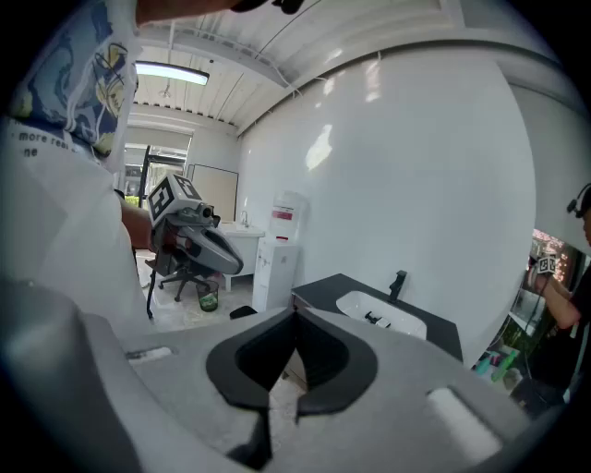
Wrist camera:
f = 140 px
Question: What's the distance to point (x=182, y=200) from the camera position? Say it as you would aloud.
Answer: Sixteen centimetres

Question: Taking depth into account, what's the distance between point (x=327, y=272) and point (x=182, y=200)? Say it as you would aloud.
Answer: One hundred two centimetres

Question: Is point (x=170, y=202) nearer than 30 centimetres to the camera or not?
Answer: Yes

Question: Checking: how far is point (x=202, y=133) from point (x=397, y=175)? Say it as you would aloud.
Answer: Three hundred fifty-four centimetres

